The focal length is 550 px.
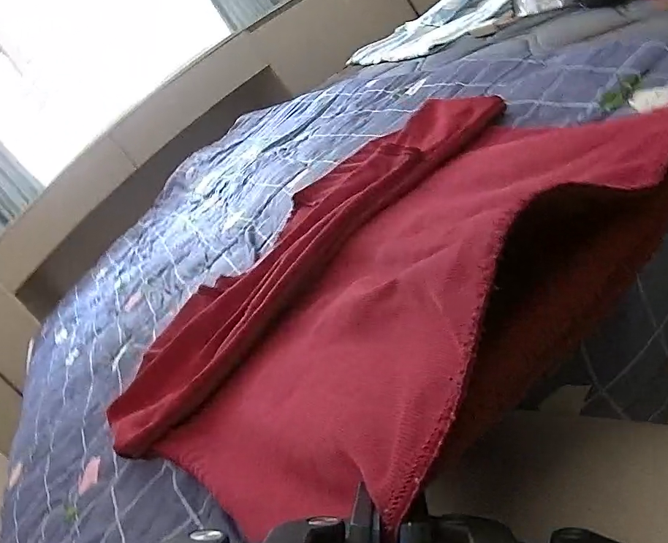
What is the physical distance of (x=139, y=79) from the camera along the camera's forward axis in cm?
246.3

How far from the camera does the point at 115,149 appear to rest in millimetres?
1981

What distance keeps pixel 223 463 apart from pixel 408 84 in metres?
0.728

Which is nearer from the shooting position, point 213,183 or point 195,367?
point 195,367

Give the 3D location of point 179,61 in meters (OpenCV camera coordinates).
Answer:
(-0.780, -1.067, 2.514)

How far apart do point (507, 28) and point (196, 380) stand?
971 millimetres

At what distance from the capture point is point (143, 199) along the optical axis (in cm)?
220.6

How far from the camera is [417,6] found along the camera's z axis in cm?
235.4

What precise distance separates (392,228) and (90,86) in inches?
98.46

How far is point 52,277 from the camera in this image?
7.043ft

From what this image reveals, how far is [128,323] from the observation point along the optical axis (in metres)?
0.820

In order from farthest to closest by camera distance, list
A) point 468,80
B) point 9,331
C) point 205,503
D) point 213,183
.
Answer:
point 9,331 → point 213,183 → point 468,80 → point 205,503

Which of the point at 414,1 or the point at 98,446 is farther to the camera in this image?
the point at 414,1

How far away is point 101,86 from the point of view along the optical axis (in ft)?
7.877

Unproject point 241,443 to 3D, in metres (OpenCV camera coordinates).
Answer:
(-0.061, 0.109, 0.334)

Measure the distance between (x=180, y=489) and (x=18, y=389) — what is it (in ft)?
6.469

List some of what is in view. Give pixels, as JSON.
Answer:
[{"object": "blue checked bedspread", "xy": [150, 297]}, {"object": "dark red garment", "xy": [370, 297]}]

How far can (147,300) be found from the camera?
0.837 meters
